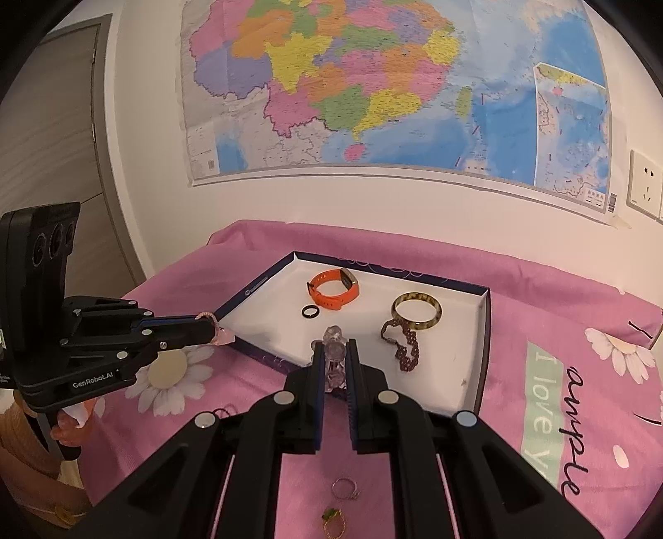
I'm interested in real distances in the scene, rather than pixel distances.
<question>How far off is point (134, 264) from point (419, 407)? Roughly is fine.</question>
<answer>1517 millimeters</answer>
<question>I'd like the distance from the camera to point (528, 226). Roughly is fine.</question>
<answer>286 millimeters</answer>
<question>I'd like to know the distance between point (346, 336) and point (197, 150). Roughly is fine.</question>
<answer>622 millimeters</answer>
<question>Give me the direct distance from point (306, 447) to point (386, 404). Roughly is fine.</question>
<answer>30 millimeters</answer>
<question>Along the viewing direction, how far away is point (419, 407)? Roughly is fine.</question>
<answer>74 millimeters</answer>
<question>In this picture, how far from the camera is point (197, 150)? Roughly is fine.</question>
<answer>539 millimeters</answer>
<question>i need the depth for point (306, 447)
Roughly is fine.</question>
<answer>68 millimeters</answer>
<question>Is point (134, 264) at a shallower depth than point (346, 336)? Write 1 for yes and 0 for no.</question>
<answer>0</answer>
